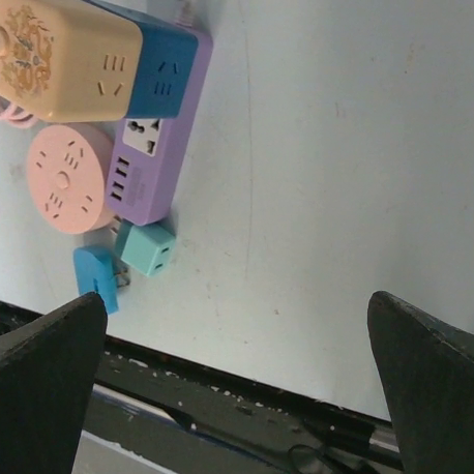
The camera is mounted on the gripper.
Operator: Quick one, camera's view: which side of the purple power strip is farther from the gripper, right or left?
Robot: left
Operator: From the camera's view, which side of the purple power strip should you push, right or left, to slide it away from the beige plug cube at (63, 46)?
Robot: left
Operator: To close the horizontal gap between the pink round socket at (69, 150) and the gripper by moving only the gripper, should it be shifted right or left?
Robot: left
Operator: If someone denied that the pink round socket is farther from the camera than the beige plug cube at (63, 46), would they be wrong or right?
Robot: wrong
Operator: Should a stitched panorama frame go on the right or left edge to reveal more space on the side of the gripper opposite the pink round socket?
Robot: right
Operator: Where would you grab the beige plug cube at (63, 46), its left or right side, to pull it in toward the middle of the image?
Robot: right
